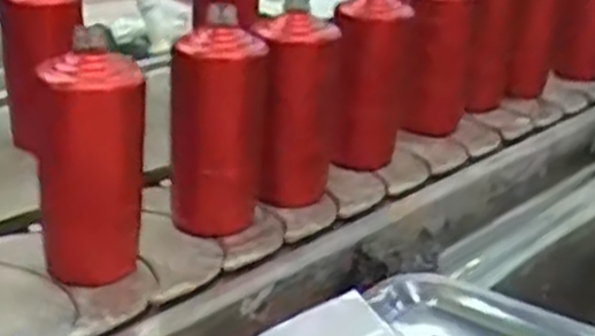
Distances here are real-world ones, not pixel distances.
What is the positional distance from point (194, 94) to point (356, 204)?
8.40 inches

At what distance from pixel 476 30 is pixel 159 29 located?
0.522 meters

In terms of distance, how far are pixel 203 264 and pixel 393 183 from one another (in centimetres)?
25.5

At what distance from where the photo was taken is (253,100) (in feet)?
2.511

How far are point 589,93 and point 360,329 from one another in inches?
23.82

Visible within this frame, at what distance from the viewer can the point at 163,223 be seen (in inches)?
31.58

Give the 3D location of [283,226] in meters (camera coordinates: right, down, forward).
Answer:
(-0.013, 0.051, 0.790)

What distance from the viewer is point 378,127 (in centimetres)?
94.2

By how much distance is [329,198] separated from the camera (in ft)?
2.830

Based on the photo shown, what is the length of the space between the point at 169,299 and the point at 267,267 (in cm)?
9.0

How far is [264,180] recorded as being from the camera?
822 mm

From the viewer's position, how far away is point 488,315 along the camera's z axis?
0.702 m

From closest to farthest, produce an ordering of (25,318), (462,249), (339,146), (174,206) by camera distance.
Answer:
(25,318)
(174,206)
(339,146)
(462,249)

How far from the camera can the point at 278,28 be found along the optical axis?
0.798m

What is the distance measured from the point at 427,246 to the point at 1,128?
478 millimetres

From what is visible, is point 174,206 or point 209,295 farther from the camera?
point 174,206

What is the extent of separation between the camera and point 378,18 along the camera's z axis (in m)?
0.857

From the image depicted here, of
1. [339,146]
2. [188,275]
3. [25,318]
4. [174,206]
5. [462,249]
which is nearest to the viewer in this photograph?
[25,318]

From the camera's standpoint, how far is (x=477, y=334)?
688 millimetres

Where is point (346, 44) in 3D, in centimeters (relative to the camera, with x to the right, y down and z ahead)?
(4.6, -11.7, 84.9)

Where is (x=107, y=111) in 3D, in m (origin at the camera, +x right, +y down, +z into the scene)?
(-0.138, -0.041, 0.646)

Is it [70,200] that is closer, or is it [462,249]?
[70,200]

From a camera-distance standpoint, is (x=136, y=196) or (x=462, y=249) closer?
(x=136, y=196)
